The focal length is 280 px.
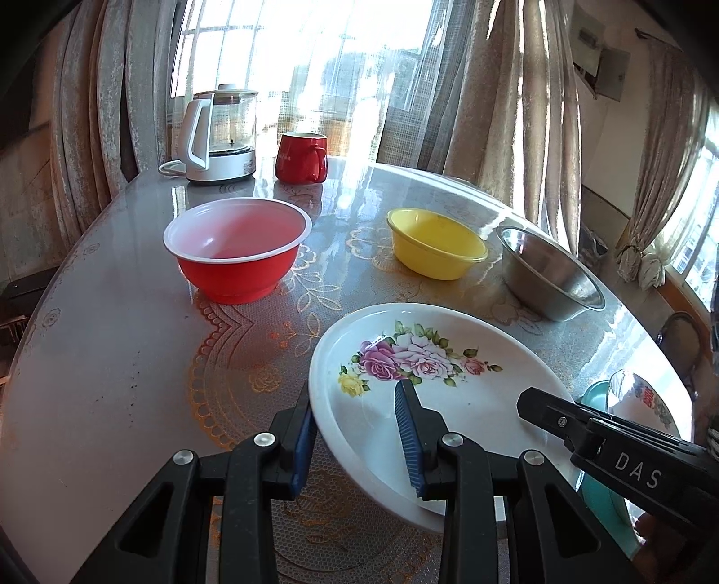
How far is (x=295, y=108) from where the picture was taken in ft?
2.361

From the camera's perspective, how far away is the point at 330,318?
207 millimetres

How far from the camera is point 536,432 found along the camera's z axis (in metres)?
0.124

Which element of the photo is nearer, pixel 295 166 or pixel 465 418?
pixel 465 418

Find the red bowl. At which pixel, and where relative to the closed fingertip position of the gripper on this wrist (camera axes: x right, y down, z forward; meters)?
(237, 249), offset (-0.107, -0.092, 0.098)

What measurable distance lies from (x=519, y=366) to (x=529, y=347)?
91mm

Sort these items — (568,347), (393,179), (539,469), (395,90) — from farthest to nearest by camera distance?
1. (395,90)
2. (393,179)
3. (568,347)
4. (539,469)

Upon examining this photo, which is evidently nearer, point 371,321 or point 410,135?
point 371,321

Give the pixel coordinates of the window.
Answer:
(314,68)

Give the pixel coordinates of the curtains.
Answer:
[508,90]

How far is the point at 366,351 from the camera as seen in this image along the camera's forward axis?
154 mm

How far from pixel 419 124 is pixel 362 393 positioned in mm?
1083

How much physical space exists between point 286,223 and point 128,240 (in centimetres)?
21.0

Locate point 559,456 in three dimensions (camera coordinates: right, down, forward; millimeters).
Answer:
(106, 75, 100)

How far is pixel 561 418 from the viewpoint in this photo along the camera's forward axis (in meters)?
0.097

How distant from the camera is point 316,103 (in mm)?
723

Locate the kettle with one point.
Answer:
(219, 135)

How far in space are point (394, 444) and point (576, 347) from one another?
270mm

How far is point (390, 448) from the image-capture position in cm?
11.5

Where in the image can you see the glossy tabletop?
(112, 360)

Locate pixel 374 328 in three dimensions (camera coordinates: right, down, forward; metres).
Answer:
(0.010, 0.009, 0.161)

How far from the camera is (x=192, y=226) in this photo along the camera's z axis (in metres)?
0.188
